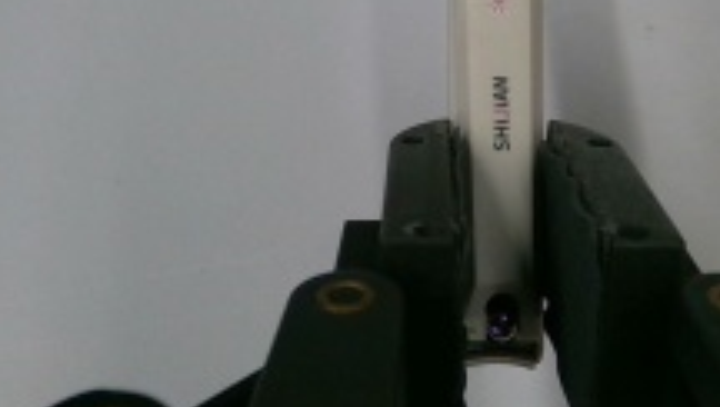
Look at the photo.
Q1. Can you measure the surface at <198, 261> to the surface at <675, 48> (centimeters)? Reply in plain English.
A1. distance from the surface at <198, 261> to the surface at <675, 48> is roughly 11.8 centimeters

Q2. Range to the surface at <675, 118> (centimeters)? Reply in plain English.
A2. The surface at <675, 118> has a depth from the camera of 15.2 centimeters.

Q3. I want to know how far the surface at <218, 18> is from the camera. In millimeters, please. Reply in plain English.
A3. The distance between the lens and the surface at <218, 18> is 182 millimeters.

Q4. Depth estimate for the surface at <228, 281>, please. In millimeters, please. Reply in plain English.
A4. The range from the camera to the surface at <228, 281> is 168 millimeters.

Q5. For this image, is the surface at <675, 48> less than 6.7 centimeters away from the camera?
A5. No.

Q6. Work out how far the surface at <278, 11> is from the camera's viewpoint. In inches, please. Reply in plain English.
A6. In camera coordinates, the surface at <278, 11> has a depth of 7.0 inches.

